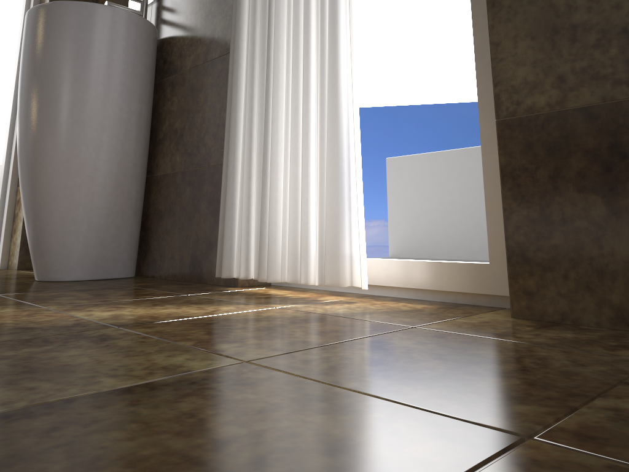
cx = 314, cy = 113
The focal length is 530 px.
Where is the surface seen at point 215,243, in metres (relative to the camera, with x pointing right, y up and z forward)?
(-0.30, -0.39, 1.60)

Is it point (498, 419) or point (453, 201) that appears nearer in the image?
point (498, 419)

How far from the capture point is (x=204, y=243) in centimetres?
164

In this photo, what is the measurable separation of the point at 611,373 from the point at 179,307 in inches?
31.1

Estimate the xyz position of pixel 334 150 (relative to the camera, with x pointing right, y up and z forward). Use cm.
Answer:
(5, -8, 122)

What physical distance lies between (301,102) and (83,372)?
88 centimetres

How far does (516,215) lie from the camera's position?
96 centimetres

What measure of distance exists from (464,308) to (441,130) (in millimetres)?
14861

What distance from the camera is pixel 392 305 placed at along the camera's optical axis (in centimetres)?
111

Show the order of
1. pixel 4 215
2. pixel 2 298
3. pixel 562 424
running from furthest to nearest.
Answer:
1. pixel 4 215
2. pixel 2 298
3. pixel 562 424

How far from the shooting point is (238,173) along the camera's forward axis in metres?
1.50

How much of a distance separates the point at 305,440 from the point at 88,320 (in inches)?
26.3

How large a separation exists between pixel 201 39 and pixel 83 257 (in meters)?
0.81

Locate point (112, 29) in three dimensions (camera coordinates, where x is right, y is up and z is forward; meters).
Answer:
(-0.68, 0.28, 1.79)

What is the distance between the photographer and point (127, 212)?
180 centimetres

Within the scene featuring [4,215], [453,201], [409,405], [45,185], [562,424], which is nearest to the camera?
[562,424]

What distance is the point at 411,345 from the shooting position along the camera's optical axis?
0.70 m

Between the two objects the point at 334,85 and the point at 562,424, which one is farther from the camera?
the point at 334,85

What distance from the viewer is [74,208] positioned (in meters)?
1.68

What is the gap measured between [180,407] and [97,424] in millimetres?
69

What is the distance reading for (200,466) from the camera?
1.10ft

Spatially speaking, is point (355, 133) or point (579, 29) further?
point (355, 133)

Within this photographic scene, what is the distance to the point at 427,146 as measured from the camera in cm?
1550
